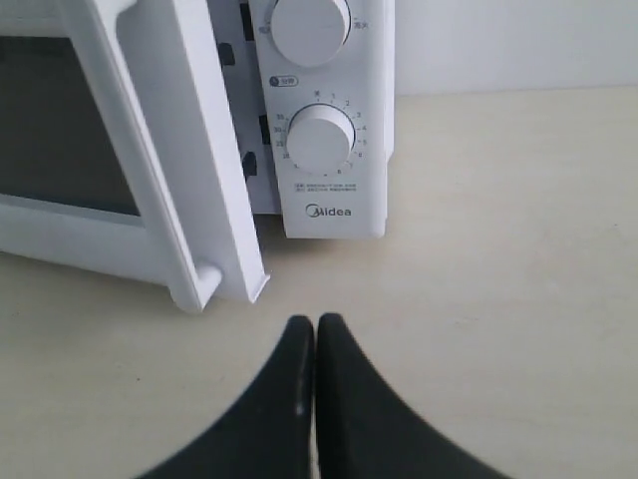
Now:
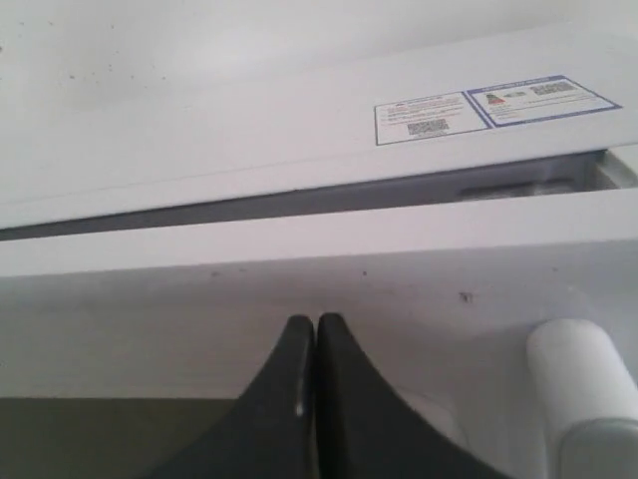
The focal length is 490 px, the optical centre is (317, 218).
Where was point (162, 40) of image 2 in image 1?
out of view
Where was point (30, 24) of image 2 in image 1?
out of view
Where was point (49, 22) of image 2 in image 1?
out of view
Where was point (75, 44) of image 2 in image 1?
out of view
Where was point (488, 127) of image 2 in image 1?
out of view
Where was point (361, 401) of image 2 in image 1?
on the gripper
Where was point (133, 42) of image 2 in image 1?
out of view
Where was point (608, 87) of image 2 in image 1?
out of view
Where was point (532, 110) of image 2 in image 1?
out of view
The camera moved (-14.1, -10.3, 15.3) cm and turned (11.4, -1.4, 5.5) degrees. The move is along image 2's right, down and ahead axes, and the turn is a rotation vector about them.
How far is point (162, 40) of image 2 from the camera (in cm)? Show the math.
Match in image 1: out of view, so can't triangulate
Estimated depth ≈ 45.4 cm
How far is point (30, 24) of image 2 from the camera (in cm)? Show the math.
Match in image 1: out of view, so can't triangulate
Estimated depth ≈ 45.8 cm
